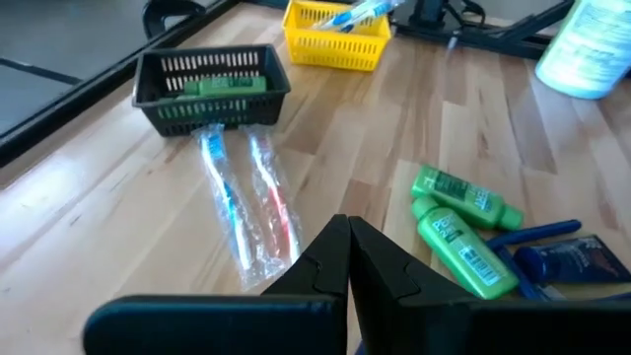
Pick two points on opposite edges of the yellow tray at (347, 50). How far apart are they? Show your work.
Physical size ≈ 14.5 cm
Opposite edges: (284, 30), (388, 41)
Size in the image = sqrt((388 - 284)^2 + (41 - 30)^2) = 105 px
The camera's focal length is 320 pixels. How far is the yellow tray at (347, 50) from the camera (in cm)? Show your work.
Depth = focal length * physical size / size in the image = 320 * 14.5 / 105 = 44.2 cm
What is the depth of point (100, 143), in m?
0.337
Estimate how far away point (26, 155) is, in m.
0.317
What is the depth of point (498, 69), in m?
0.523
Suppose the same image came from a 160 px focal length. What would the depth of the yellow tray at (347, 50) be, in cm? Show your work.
Depth = focal length * physical size / size in the image = 160 * 14.5 / 105 = 22.1 cm
